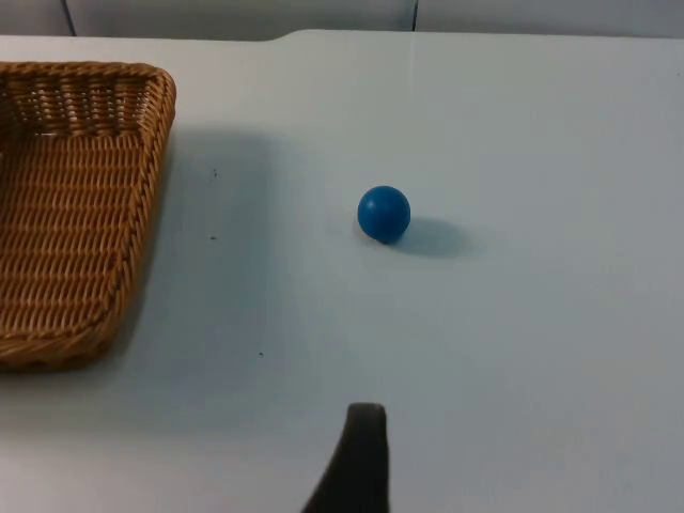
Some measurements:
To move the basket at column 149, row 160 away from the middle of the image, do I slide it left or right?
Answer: Left
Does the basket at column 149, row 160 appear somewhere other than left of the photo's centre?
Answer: No
